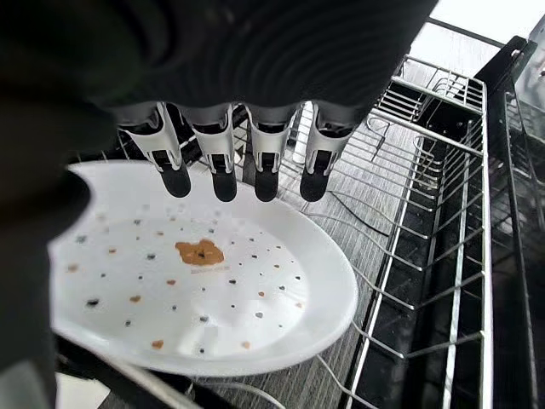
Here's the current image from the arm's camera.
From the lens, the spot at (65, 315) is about 0.117 m away.
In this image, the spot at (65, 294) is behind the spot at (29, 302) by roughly 0.066 m.
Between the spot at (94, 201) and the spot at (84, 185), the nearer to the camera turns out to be the spot at (84, 185).
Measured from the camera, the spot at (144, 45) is 0.050 m away.
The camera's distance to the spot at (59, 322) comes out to 0.106 m.
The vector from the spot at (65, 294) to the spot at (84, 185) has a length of 0.088 m.
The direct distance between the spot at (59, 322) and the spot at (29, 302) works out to 0.058 m.
